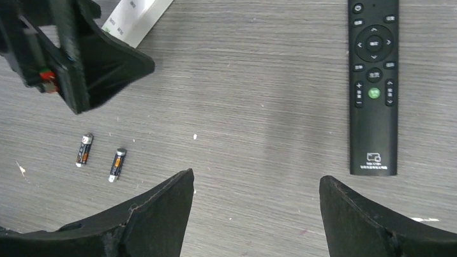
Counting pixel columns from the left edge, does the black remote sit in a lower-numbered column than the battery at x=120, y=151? no
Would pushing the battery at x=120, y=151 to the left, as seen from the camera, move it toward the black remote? no
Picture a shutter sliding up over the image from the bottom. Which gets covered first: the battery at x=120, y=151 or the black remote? the battery
